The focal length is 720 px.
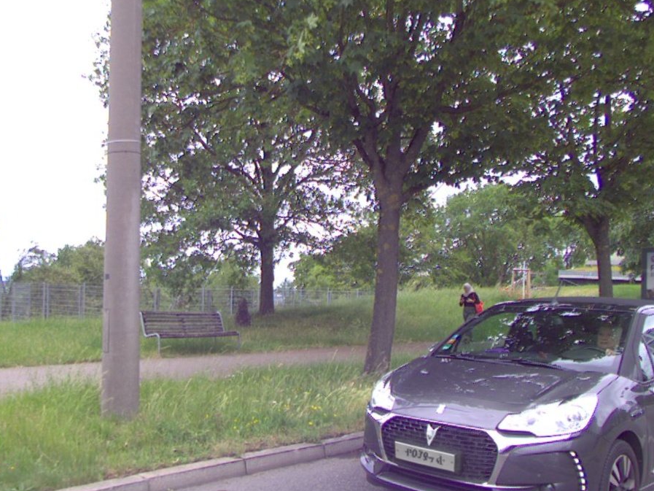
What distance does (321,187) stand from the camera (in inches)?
918

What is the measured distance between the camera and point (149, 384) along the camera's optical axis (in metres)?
8.16

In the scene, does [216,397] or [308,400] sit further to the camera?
[308,400]

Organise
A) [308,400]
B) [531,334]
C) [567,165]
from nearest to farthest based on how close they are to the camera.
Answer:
[531,334] < [308,400] < [567,165]

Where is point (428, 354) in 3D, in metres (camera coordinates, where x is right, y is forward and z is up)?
(0.76, 5.78, -0.81)

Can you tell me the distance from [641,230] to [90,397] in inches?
1606

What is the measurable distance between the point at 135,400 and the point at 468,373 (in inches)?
158

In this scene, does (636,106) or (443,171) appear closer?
(443,171)

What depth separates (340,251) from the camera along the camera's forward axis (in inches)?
734

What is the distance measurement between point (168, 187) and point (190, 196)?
787mm

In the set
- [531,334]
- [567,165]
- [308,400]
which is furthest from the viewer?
[567,165]

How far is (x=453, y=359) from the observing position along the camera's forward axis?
558cm

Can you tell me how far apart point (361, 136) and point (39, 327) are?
853cm

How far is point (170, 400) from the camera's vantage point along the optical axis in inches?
305

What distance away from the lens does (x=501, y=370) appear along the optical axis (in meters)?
5.08

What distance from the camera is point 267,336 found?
17081 mm

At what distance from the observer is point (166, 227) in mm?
20545

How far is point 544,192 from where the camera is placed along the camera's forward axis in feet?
50.8

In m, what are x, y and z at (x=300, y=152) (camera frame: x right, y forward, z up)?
(-0.72, 19.04, 2.31)

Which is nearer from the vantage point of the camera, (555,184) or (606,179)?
(555,184)

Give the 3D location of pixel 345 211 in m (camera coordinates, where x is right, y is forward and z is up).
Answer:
(0.47, 20.67, 0.90)

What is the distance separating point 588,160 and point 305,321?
7729mm

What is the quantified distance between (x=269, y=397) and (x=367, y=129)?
377 cm
